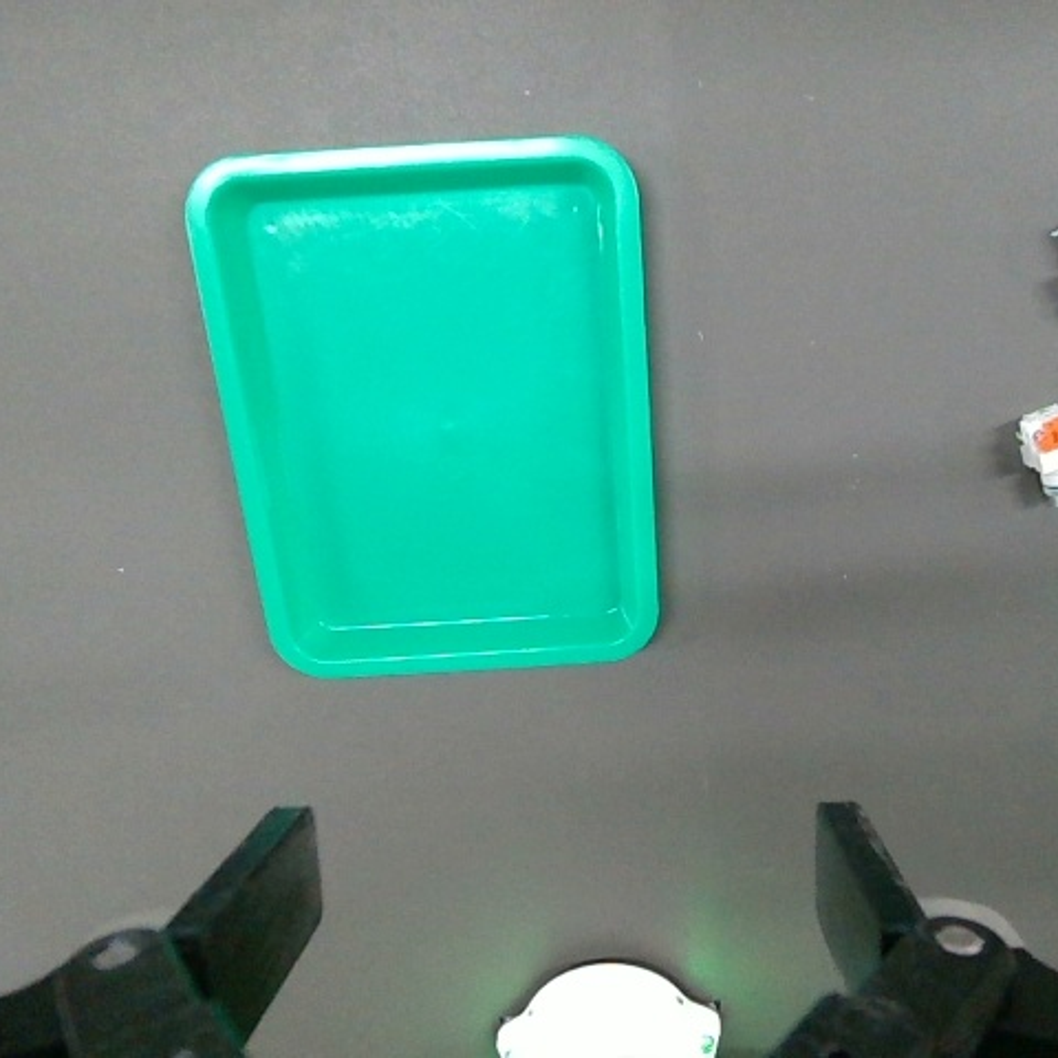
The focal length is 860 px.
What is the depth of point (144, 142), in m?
0.50
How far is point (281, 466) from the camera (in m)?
0.55
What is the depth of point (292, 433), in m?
0.56
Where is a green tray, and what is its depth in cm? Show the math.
Position in the image: (424, 309)
Edges: (409, 148), (439, 672)
Apparent span = sqrt((439 - 409)^2 + (672 - 148)^2) = 525 px
True span: about 32.9 cm
Depth = focal length * true span / apparent span = 860 * 32.9 / 525 = 53.9 cm
